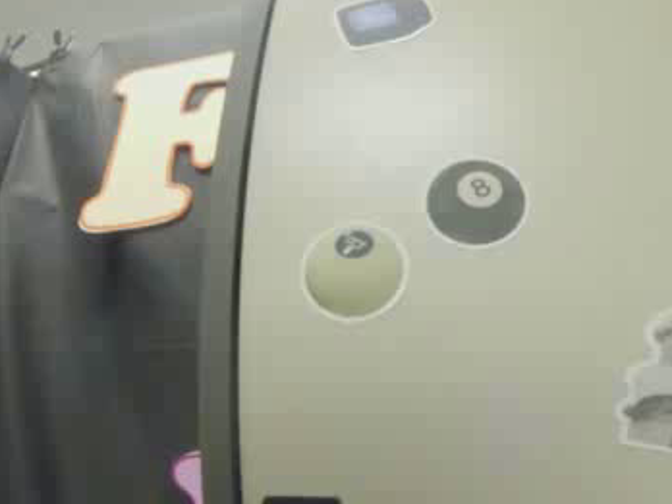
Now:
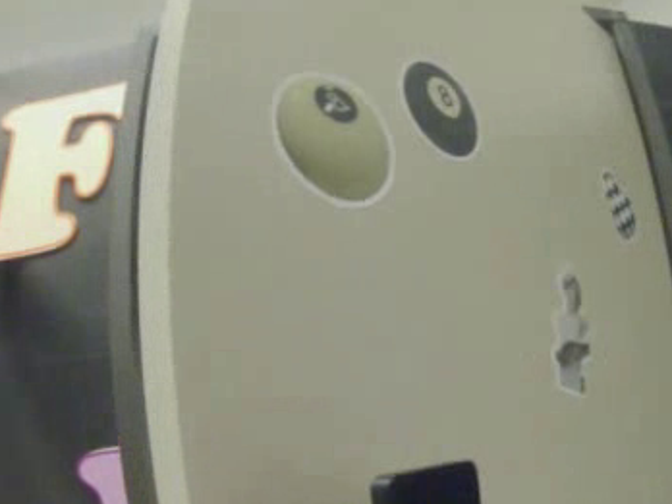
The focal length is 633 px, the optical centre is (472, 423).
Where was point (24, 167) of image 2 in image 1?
[136, 134]
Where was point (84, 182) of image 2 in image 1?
[200, 152]
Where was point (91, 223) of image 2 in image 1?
[202, 200]
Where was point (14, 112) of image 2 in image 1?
[128, 77]
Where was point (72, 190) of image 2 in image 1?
[188, 160]
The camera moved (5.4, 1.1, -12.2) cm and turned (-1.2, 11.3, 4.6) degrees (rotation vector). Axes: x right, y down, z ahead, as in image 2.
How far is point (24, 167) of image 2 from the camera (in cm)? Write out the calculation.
Same point in image 1: (136, 134)
Lens distortion: too large to triangulate
Estimated depth ≈ 70.2 cm
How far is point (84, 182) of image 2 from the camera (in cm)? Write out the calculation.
Same point in image 1: (200, 152)
Lens distortion: too large to triangulate
Estimated depth ≈ 72.6 cm
